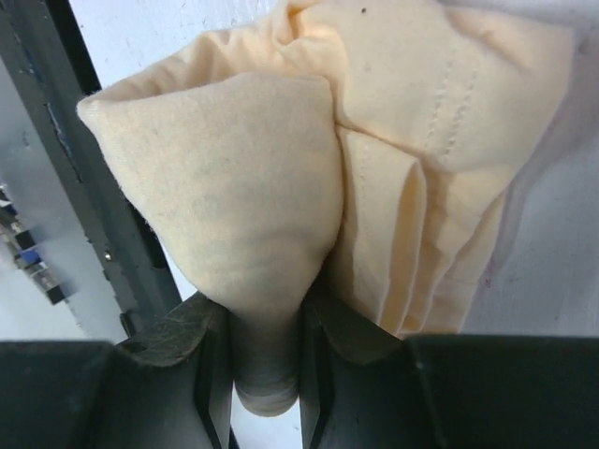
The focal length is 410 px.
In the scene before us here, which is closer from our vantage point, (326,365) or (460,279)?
(326,365)

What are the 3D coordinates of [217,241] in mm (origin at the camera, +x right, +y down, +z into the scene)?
(-19, 4, 93)

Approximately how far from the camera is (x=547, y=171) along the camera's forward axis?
3.21 inches

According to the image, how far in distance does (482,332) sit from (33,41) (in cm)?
28.9

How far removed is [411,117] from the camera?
0.076 m

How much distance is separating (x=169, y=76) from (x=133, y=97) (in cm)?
1.2

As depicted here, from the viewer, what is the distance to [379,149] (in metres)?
0.082

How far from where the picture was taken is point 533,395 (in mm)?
32

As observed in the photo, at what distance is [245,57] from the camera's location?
10.3cm

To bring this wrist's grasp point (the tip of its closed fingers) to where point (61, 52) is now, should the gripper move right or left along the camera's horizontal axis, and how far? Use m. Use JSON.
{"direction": "left", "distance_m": 0.125}

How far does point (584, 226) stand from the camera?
8.1 centimetres

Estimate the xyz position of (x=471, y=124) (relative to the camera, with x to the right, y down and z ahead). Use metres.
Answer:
(0.029, -0.017, 0.070)

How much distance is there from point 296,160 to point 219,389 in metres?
0.057

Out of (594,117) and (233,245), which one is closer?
(594,117)

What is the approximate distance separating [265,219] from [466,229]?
4.3 cm

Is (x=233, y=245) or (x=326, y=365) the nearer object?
(x=326, y=365)

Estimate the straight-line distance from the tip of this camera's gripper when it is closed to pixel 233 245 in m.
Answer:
0.057

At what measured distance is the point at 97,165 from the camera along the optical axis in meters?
0.265

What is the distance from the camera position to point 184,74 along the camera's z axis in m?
0.103

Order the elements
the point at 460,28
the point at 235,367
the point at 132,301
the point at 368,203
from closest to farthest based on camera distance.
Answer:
the point at 460,28 < the point at 368,203 < the point at 235,367 < the point at 132,301

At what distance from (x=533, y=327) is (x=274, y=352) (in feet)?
0.210

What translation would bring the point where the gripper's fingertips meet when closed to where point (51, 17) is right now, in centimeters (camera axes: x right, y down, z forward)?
(-12.2, -13.1, 6.1)

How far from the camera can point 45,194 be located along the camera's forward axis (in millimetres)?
430

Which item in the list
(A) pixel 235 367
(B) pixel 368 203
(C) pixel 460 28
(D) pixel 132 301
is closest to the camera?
(C) pixel 460 28

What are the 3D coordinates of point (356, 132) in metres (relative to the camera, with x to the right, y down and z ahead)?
(0.012, -0.019, 0.087)

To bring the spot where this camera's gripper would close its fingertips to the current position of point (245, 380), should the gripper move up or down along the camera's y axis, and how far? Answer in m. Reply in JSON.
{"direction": "down", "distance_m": 0.027}
